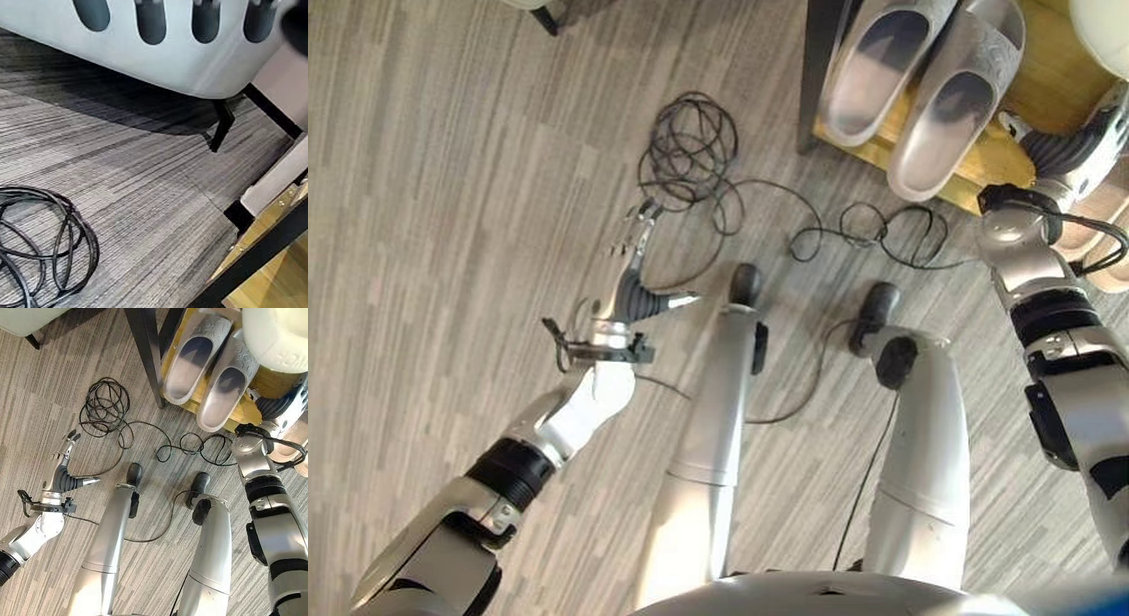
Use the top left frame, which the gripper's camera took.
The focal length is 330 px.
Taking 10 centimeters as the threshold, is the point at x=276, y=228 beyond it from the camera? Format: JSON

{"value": true}

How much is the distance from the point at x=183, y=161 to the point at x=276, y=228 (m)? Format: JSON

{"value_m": 0.403}

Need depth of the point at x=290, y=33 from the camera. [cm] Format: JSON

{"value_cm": 5.8}

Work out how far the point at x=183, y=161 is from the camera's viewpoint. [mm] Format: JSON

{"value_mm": 694}

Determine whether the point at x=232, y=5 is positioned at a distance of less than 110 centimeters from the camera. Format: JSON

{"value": true}

